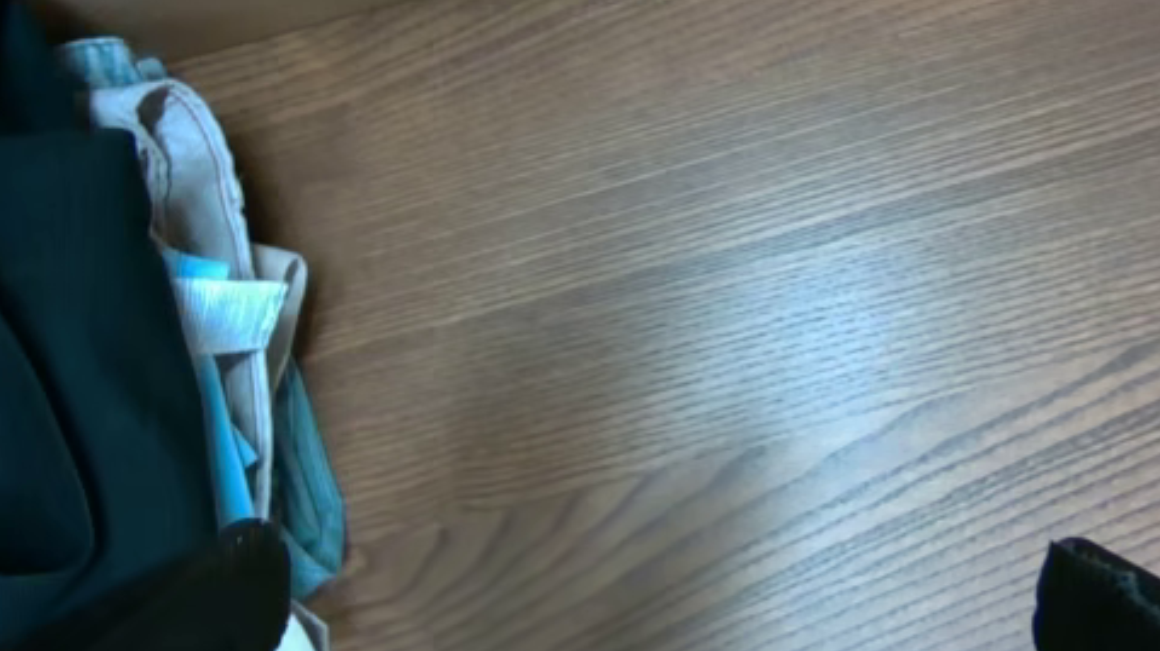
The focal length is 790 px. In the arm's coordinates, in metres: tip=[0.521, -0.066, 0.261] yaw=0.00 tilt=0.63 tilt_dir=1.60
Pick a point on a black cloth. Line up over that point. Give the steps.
Black cloth: pixel (44, 386)
Where the gripper would land: (674, 466)
Error right in the picture ≈ -0.170 m
Error up in the picture ≈ 0.026 m
Picture right, in the arm's axes = (cos(yaw), sin(yaw)) = (cos(0.00), sin(0.00)) = (1.000, 0.000)
Picture up, in the arm's axes = (-sin(yaw), cos(yaw)) = (0.000, 1.000)
Move = error right · picture right + error up · picture up = -0.170 · (1.000, 0.000) + 0.026 · (0.000, 1.000) = (-0.170, 0.026) m
New position = tip + move = (0.521, -0.066) + (-0.170, 0.026) = (0.351, -0.040) m
Distance to move = √((-0.170)² + 0.026²) = 0.172 m
Lined up before the move (within 0.02 m)? 0.172 ≥ 0.02, so no
